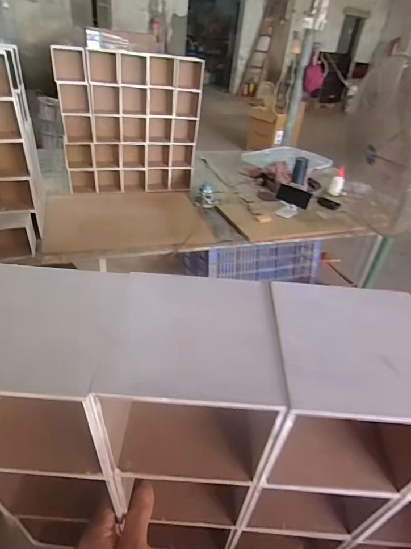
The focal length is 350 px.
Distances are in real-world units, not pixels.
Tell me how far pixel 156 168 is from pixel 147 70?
0.411 meters

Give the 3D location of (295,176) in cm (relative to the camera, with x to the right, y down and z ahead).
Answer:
(42.6, -46.4, 166.4)

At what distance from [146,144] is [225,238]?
24.68 inches

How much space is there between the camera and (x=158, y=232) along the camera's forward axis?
1.343 metres

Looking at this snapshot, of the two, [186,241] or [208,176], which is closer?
[186,241]

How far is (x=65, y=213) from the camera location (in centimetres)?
142.0

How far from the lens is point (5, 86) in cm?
99.5

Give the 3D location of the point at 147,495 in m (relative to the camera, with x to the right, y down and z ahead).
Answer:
(-0.057, 0.216, 0.347)

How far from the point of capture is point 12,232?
1108 millimetres

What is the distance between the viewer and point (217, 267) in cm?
175.3

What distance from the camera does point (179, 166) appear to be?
1.738 meters

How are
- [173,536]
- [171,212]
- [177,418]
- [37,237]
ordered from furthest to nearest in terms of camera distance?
[171,212] → [37,237] → [173,536] → [177,418]

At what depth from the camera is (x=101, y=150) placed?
1.563m

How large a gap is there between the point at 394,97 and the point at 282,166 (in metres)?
0.885

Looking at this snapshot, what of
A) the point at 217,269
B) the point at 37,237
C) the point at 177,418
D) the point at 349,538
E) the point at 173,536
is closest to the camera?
the point at 177,418

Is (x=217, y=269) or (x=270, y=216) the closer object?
(x=270, y=216)

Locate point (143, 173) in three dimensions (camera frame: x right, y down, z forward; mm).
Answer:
(-295, -484, 1689)

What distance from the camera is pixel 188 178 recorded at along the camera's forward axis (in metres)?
1.780

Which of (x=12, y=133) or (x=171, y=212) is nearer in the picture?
(x=12, y=133)

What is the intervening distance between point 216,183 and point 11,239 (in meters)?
1.094

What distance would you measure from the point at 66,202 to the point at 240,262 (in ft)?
2.856

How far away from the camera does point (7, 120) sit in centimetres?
104.0

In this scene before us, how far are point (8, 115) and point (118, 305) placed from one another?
106.0cm
